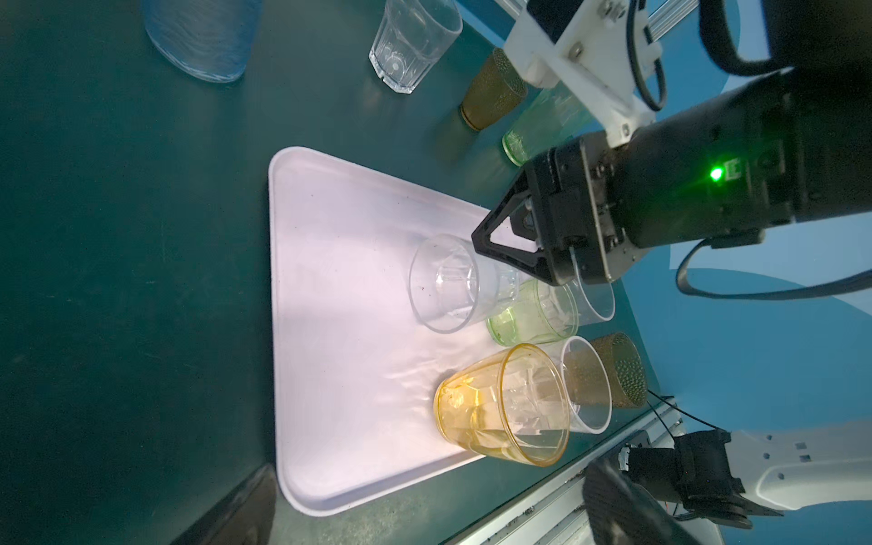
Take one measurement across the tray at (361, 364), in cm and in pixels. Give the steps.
True span ≈ 26.7 cm
Opposite edges: (382, 173), (391, 491)
Span in pixels = √((391 − 382)² + (491 − 173)²) = 318 px
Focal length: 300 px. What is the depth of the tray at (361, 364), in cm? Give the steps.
Distance from the camera = focal length × true span ÷ span in pixels = 300 × 26.7 ÷ 318 = 25.2 cm
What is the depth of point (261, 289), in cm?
21.8
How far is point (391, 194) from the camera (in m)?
0.32
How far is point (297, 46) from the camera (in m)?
0.30
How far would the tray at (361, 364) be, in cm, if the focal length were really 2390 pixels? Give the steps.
Distance from the camera = focal length × true span ÷ span in pixels = 2390 × 26.7 ÷ 318 = 200.7 cm
